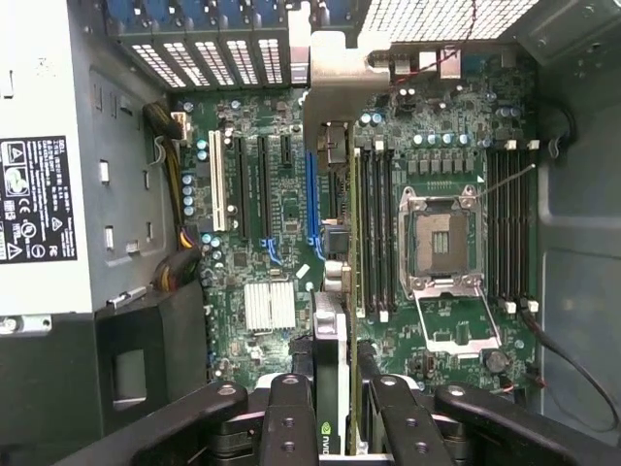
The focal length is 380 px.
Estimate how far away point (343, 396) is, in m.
0.131
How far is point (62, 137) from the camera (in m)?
0.195
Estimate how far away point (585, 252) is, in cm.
29.6
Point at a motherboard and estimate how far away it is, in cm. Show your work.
Position in the image: (444, 232)
Endpoints: (186, 226), (535, 222)
Span in pixels = √((535 - 186)² + (226 - 222)²) = 349 px
Real span ≈ 31.4 cm
Distance from the camera = focal length · real span / span in pixels = 380 · 31.4 / 349 = 34.2 cm
